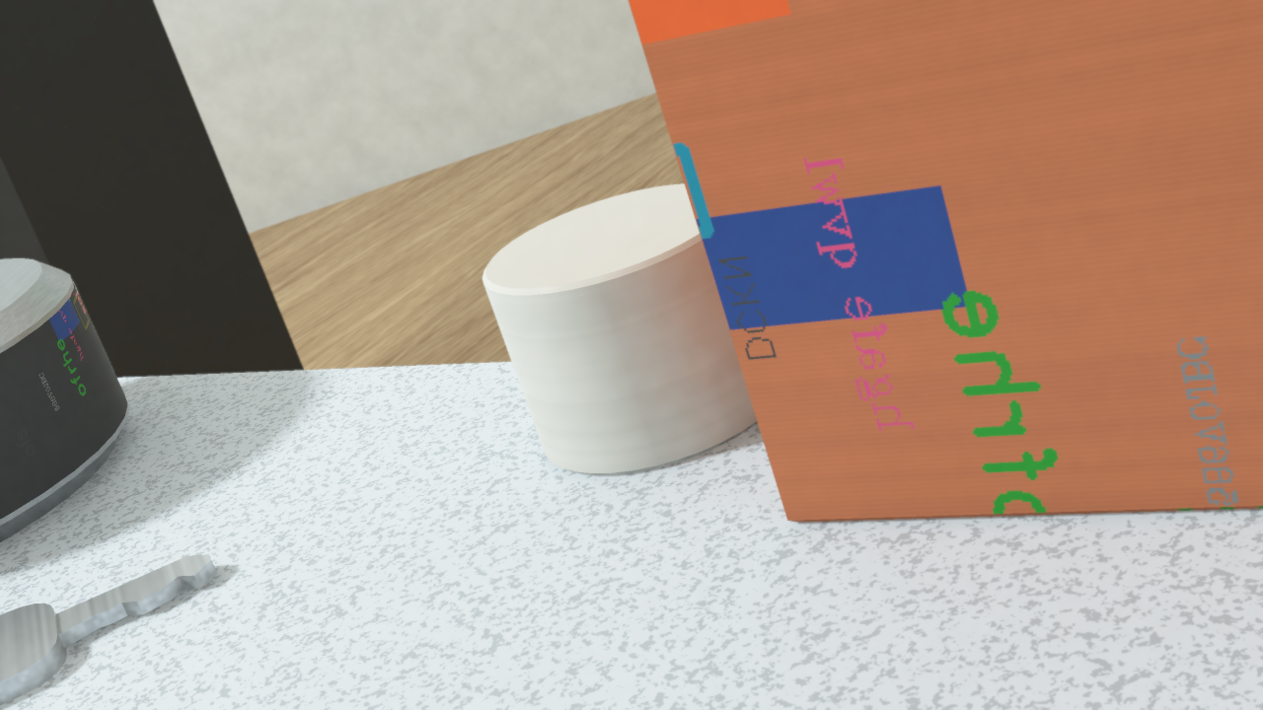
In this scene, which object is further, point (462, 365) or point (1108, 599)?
point (462, 365)

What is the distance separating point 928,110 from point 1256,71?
0.107ft

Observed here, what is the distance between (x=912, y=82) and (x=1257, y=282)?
0.040 metres

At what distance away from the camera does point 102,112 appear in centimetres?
164.9

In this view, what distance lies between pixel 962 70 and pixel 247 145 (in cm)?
354.0

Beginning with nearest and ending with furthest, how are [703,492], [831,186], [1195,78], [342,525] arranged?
[1195,78] → [831,186] → [703,492] → [342,525]

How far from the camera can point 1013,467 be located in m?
0.192

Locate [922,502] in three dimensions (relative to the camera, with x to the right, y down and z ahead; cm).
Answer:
(3.4, 1.7, 20.0)

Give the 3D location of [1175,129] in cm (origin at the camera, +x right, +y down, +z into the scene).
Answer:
(5.4, -2.2, 16.7)

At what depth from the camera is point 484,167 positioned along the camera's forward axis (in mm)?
3541

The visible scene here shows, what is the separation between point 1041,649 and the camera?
0.171 metres

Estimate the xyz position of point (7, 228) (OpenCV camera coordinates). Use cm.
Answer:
(-59.3, -12.1, 160.5)

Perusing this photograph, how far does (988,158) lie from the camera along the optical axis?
0.177 metres

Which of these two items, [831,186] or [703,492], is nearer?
[831,186]

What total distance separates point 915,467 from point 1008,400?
0.015 meters

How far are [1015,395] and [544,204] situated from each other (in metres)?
2.955

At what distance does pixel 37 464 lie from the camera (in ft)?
0.957

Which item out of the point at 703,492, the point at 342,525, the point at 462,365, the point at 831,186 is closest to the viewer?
the point at 831,186

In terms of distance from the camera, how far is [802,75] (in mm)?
182

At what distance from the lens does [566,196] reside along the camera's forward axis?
10.252 feet

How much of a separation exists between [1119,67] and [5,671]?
0.167 meters

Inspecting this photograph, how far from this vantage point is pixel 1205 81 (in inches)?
6.43

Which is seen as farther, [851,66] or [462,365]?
[462,365]
